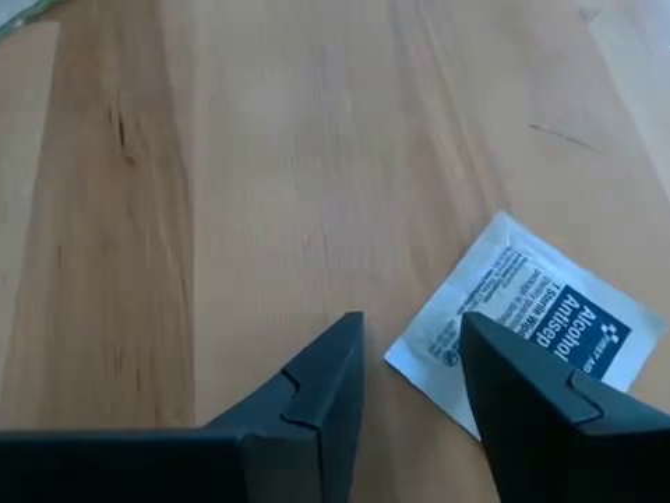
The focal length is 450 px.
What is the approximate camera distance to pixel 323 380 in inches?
2.79

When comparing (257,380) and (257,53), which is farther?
(257,53)

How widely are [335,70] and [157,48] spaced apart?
0.055 metres

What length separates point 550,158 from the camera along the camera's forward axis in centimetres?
12.5

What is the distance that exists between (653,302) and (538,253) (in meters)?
0.032

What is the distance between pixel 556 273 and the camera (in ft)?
0.367

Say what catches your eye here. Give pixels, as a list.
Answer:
- white alcohol packet (528,331)

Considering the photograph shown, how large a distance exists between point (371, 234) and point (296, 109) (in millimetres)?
45

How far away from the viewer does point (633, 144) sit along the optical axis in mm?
126

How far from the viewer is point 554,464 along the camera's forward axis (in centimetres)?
5.9

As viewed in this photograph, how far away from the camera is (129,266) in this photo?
11.7 cm

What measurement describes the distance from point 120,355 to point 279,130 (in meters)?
0.071

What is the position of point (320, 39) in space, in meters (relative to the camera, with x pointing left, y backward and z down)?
(0.004, -0.143, -0.067)

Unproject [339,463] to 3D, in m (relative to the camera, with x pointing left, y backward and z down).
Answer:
(-0.001, -0.074, 0.035)

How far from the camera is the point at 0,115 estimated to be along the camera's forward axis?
135 millimetres

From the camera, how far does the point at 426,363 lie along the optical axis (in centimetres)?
10.5

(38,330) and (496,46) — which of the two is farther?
(496,46)
